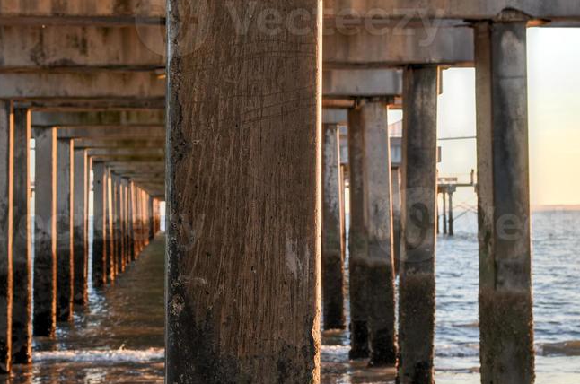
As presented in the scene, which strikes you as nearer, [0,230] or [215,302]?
[215,302]

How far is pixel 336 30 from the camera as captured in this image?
11.7 meters

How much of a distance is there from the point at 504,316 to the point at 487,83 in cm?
181

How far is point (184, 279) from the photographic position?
300 centimetres

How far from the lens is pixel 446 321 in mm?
27473

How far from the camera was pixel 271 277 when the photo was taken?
2997mm

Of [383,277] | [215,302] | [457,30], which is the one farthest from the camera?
[383,277]

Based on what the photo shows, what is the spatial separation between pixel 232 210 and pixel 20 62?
9469mm

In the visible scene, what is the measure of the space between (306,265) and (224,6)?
2.27 ft

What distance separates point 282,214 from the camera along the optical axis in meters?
3.01

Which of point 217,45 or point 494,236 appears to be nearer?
point 217,45

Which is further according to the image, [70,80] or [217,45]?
[70,80]

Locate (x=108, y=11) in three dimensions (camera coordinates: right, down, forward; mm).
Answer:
(-1428, -1417, 9220)

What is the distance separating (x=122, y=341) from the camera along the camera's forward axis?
764 inches

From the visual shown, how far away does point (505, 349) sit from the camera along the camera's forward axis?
907 centimetres

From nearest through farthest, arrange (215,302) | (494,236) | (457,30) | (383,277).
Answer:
(215,302) → (494,236) → (457,30) → (383,277)

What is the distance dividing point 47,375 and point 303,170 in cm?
1220

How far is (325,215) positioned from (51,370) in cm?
813

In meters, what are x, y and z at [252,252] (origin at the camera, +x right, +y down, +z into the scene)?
(-0.10, 0.16, 2.99)

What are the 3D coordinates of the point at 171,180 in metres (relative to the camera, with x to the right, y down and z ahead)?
(-0.31, -0.03, 3.07)

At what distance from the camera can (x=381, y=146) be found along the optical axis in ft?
49.6

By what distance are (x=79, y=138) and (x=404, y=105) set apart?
1441 centimetres

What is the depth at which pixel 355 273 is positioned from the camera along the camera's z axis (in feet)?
50.5
